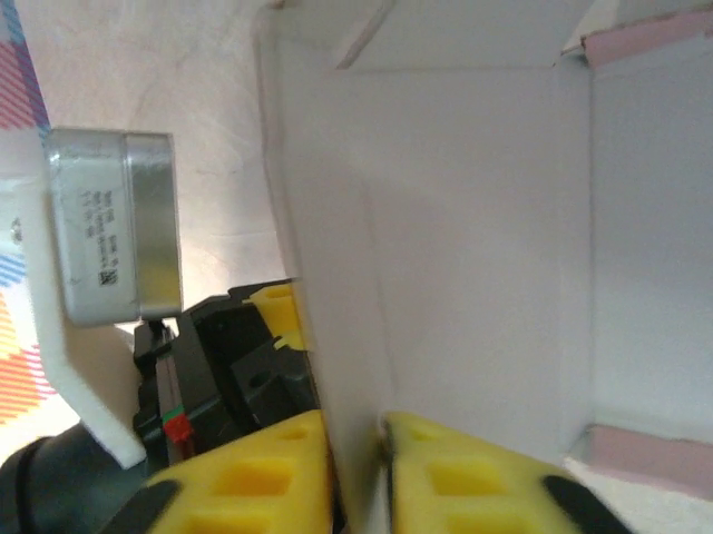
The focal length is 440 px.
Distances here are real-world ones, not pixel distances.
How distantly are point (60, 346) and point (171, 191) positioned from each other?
4.0cm

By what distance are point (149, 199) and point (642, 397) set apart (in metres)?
0.258

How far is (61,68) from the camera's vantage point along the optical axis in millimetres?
416

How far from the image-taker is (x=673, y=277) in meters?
0.205

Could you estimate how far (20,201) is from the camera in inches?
3.27

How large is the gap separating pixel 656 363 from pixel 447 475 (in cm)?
20.7

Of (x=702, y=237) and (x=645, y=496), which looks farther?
(x=645, y=496)

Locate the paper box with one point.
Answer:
(468,223)

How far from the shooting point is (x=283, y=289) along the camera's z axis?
16.6cm

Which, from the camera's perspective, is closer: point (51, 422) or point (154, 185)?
point (154, 185)

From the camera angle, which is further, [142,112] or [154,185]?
[142,112]

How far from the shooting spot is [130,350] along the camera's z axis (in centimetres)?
14.2

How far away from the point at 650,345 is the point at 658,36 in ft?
0.472

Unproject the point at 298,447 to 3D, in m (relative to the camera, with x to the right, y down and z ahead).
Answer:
(-0.009, 0.030, 0.073)

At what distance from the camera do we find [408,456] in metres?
0.070

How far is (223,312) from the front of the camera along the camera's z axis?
0.486ft

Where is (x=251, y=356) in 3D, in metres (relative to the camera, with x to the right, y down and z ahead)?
(-0.028, 0.025, 0.122)

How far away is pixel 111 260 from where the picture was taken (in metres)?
0.091
